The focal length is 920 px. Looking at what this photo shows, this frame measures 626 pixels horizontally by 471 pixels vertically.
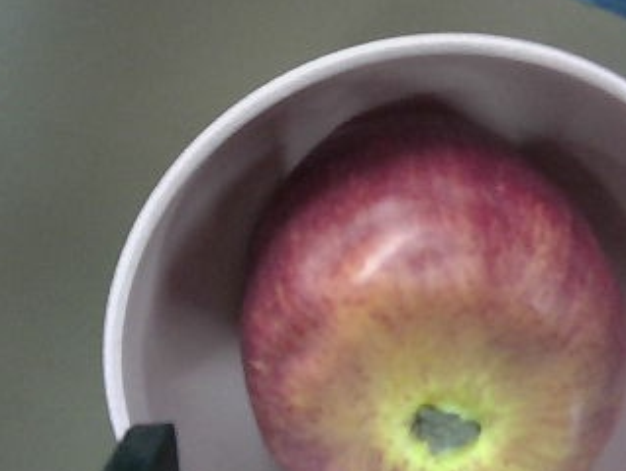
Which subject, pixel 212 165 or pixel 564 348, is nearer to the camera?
pixel 564 348

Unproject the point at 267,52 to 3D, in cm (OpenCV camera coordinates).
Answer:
(-1.0, -4.0, 20.1)

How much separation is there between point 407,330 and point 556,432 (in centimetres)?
3.2

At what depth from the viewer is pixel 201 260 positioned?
0.604 feet

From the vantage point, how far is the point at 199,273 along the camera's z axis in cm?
18.5

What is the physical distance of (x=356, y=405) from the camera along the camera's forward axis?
150mm

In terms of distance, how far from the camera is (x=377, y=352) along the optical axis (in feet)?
0.481

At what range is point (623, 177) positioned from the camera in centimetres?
18.3

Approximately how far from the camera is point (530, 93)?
186mm

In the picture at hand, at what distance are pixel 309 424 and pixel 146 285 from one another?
0.040 m

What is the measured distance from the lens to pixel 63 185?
210 millimetres

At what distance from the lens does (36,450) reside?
231mm

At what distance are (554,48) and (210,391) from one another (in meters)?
0.105

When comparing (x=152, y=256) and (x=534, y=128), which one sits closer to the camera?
(x=152, y=256)

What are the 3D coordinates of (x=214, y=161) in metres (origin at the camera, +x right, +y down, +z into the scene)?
(-0.018, -0.014, 0.171)

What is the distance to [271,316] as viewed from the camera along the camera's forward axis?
15.4 cm

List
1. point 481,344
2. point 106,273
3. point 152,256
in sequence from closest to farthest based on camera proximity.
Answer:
point 481,344 < point 152,256 < point 106,273

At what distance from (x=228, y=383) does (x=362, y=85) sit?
6.9 centimetres

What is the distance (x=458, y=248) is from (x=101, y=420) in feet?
0.392

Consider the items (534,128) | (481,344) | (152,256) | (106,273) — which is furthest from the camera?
(106,273)

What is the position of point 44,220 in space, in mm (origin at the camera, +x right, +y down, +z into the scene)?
(-60, -3, 213)

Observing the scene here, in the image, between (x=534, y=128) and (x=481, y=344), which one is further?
(x=534, y=128)

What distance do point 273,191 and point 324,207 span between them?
29mm
